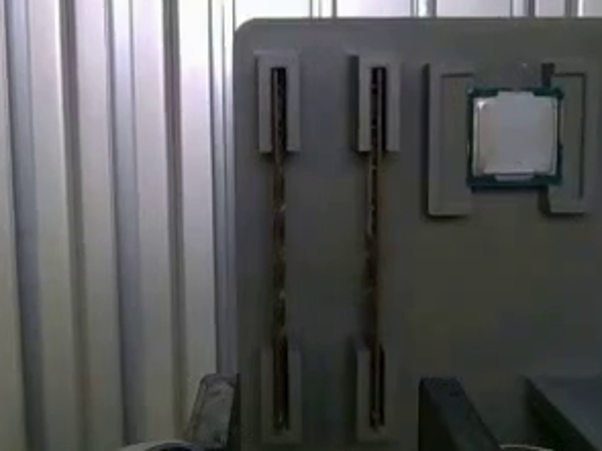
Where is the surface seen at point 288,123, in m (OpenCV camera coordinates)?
(-0.005, -0.037, 0.292)

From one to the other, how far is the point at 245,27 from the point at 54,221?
0.348 ft

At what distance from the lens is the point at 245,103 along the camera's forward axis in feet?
0.99

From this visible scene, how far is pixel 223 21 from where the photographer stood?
11.99 inches

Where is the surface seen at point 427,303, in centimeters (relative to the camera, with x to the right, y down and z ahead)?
(4.9, 3.0, 31.9)

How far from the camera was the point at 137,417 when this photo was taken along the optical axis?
1.075 feet

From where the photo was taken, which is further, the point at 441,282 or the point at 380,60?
the point at 441,282

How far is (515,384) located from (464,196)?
0.08m

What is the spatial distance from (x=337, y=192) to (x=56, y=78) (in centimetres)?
11.6

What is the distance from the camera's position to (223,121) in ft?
1.02

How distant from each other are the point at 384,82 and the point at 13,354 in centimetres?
18.1

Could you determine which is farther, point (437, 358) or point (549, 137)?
point (437, 358)

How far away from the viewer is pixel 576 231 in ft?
1.05

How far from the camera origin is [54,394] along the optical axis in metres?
0.33

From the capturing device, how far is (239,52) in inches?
11.78

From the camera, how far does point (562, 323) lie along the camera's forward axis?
32.5cm

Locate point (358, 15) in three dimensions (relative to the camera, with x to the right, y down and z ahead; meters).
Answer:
(0.022, -0.081, 0.307)

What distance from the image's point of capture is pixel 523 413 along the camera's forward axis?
330 millimetres

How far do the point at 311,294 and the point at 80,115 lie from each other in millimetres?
113
